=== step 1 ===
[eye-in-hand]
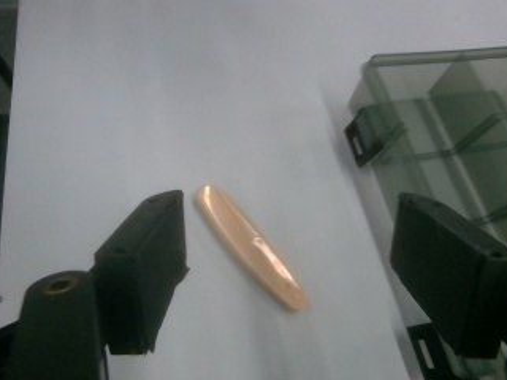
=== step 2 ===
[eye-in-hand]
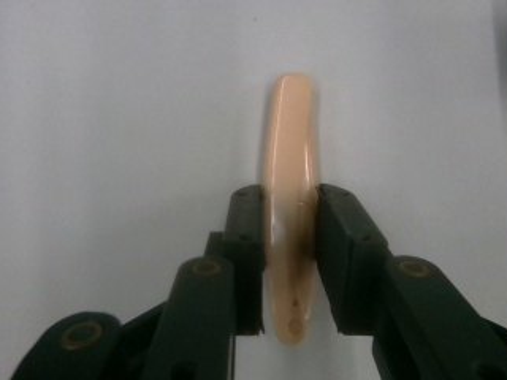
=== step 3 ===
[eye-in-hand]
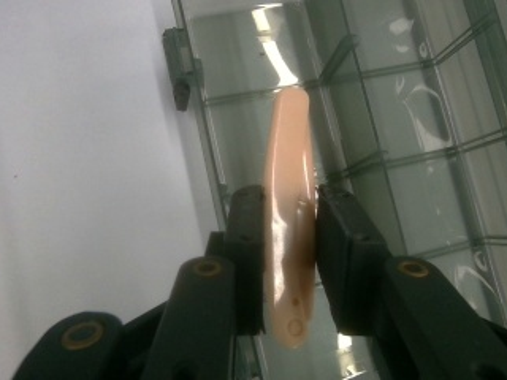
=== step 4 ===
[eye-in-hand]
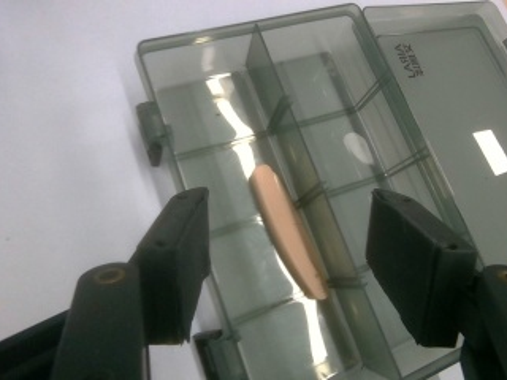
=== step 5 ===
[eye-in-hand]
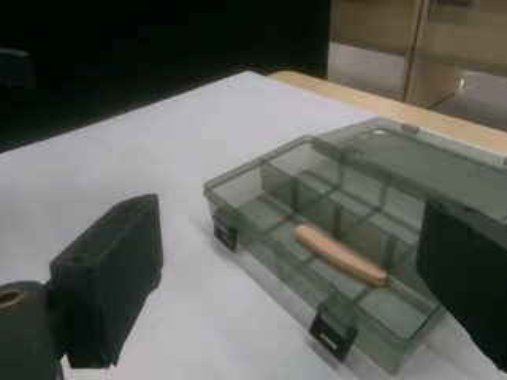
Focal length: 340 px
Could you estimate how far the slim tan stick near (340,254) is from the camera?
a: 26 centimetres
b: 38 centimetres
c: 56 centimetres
a
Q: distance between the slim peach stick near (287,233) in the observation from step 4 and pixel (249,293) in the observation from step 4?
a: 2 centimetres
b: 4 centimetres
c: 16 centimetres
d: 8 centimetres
b
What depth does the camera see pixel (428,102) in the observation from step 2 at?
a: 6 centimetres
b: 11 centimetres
b
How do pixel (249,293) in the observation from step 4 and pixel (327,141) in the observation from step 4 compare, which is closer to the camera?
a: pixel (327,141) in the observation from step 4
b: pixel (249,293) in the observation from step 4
b
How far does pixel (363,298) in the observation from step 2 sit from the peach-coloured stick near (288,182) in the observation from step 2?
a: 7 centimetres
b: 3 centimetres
b
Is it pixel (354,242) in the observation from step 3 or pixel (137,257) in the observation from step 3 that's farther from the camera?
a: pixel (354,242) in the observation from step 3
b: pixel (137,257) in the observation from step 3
b
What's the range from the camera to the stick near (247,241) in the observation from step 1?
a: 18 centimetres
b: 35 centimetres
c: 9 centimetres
a
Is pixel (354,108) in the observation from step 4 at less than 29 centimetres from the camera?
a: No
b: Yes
b
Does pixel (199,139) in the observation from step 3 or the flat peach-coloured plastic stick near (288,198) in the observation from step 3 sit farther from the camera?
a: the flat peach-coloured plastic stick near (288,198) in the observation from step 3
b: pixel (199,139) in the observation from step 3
b
